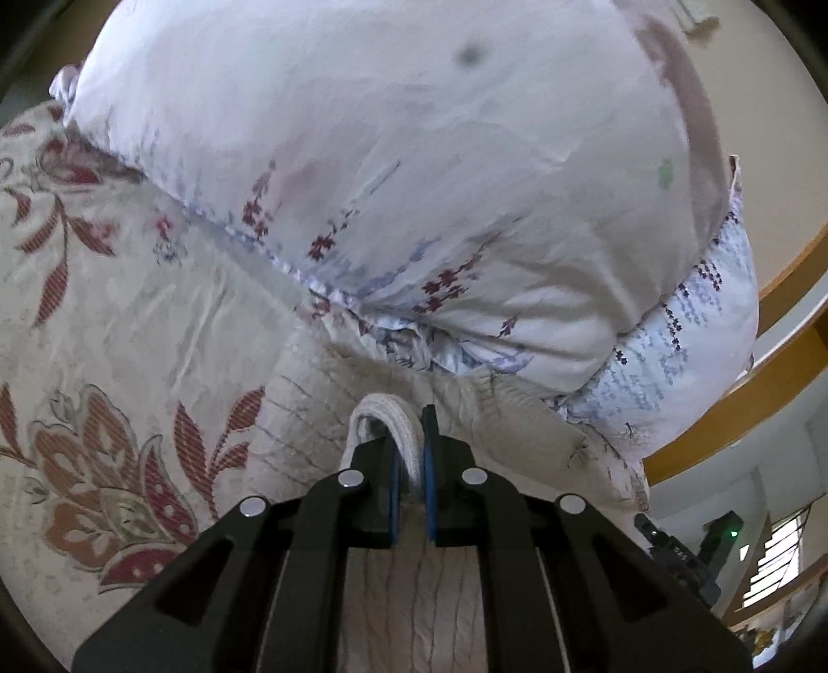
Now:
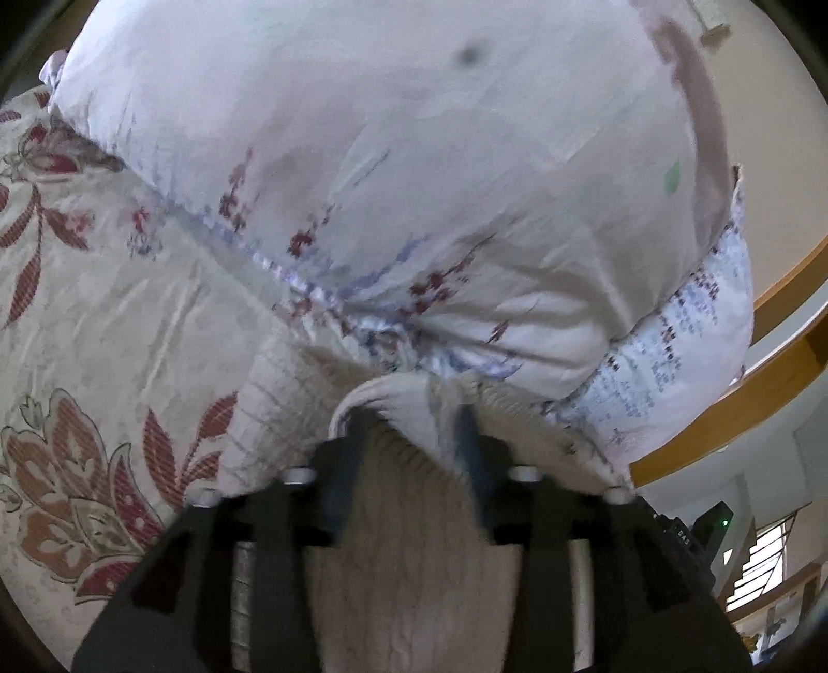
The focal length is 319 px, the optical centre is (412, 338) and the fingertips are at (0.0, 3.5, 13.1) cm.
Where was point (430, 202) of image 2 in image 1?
[439, 206]
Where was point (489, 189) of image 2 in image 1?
[492, 193]
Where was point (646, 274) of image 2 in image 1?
[646, 266]
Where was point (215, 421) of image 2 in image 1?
[243, 414]
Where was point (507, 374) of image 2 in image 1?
[518, 368]
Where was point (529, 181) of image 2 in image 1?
[529, 183]
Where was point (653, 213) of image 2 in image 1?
[650, 207]
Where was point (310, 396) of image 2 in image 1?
[335, 385]
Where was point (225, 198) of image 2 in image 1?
[248, 206]
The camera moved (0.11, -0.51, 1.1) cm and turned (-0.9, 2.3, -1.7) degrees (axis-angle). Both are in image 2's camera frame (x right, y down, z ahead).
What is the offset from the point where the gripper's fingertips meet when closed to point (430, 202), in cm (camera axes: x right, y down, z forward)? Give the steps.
Match in image 1: (439, 206)
Lens distortion: small
With the camera's turn undone = (439, 206) rotated by (0.9, -2.3, 1.7) degrees = (430, 201)
Disparity in y = 201 - 202 = -1 px, too small to triangulate
Depth ≈ 11.9 cm
Right of the camera ≈ 0.7 cm
Down from the camera ≈ -5.4 cm
From the fingertips = (right, down, depth) - fingertips = (0.7, -5.4, 11.9) - (0.0, 3.5, 13.1) = (0.7, -8.9, -1.2) cm
Is that point where the fingertips would close? no
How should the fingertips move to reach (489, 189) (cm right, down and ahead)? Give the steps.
Match in image 1: (492, 193)
Lens distortion: too large to triangulate
Depth ≈ 11.5 cm
Right of the camera ≈ 3.1 cm
Down from the camera ≈ -5.9 cm
From the fingertips = (right, down, depth) - fingertips = (3.1, -5.9, 11.5) - (0.0, 3.5, 13.1) = (3.1, -9.4, -1.6) cm
Is that point where the fingertips would close? no
